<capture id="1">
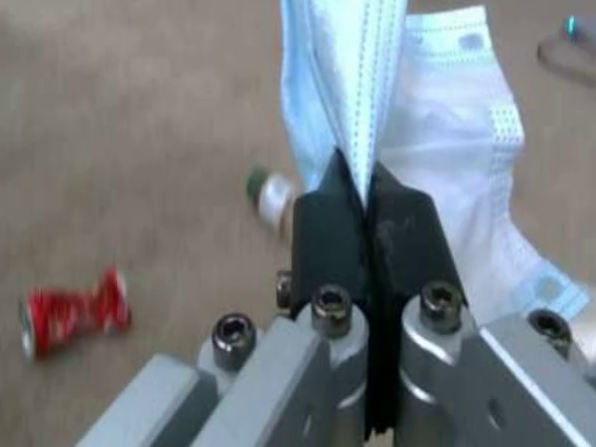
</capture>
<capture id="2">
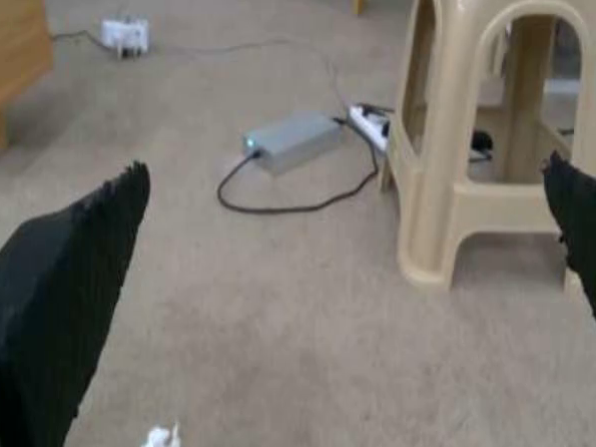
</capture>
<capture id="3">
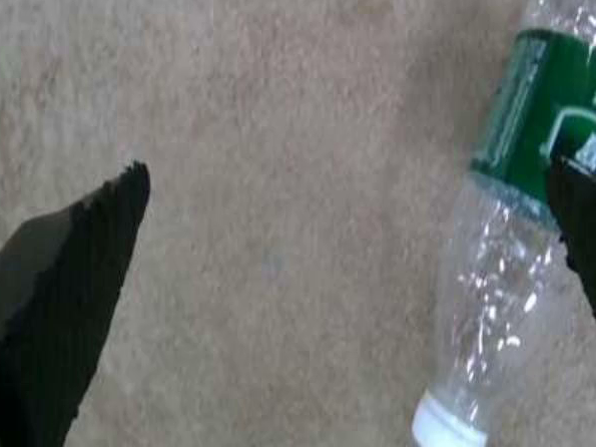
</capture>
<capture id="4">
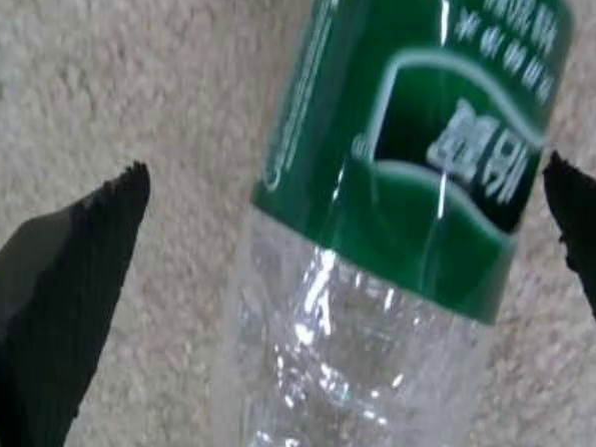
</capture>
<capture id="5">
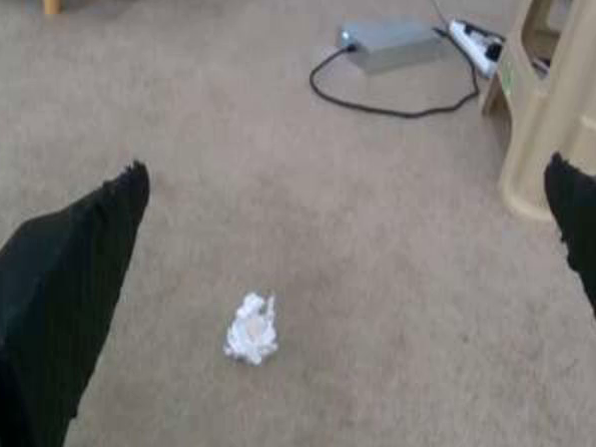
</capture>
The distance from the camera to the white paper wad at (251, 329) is 57.1 centimeters.
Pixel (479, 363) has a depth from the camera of 62.0 centimeters.
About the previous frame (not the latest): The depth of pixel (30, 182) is 14.8 centimeters.
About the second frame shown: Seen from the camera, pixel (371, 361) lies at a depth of 77.7 centimeters.
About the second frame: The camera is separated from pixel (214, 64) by 188.0 centimeters.
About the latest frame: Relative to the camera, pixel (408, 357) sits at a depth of 61.3 centimeters.
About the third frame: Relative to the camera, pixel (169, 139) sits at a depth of 26.8 centimeters.
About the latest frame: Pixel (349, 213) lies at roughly 78.5 centimeters from the camera.
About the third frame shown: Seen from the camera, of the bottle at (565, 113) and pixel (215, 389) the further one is pixel (215, 389).
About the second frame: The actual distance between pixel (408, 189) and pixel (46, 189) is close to 82.5 centimeters.
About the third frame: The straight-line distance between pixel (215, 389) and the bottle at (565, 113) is 19.6 centimeters.
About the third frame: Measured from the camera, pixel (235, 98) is 26.4 centimeters away.
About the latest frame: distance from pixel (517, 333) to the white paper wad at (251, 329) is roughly 36.1 centimeters
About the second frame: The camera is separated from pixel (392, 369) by 76.4 centimeters.
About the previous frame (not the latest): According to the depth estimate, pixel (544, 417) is 14.0 centimeters from the camera.
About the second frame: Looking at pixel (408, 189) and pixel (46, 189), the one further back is pixel (46, 189).
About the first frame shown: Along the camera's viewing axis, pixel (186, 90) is 101.2 centimeters out.
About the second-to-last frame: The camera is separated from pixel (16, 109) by 14.8 centimeters.
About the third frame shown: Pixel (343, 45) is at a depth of 25.8 centimeters.
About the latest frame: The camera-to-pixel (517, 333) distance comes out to 66.0 centimeters.
